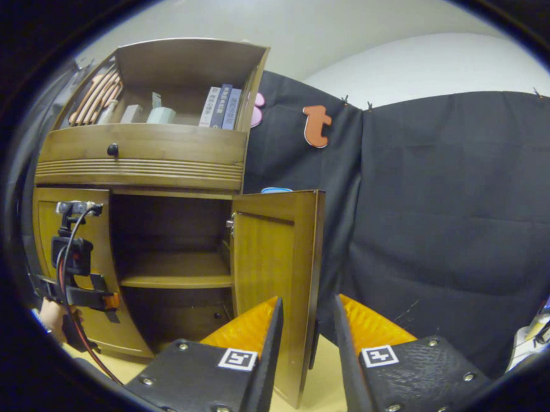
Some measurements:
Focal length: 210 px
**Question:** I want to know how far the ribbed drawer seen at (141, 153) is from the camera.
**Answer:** The ribbed drawer seen at (141, 153) sits about 26.2 centimeters away.

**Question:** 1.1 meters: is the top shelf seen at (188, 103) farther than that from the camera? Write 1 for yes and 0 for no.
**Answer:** 0

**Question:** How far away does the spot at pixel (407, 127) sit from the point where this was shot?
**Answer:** Estimated at 64.1 centimeters.

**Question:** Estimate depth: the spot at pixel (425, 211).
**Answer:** Its depth is about 50.5 centimeters.

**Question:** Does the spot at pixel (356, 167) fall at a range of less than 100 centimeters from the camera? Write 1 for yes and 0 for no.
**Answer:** 1

